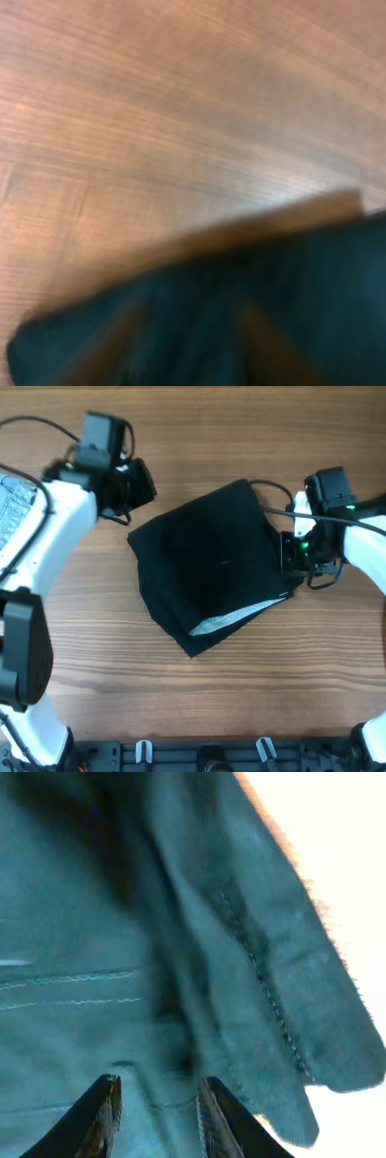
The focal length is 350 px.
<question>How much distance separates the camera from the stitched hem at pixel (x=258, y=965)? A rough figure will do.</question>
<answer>about 122 mm</answer>
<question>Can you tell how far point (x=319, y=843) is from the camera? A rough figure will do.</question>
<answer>about 110 mm</answer>
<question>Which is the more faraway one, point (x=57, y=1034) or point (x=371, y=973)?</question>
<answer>point (x=57, y=1034)</answer>
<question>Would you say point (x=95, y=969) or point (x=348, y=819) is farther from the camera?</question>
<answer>point (x=95, y=969)</answer>
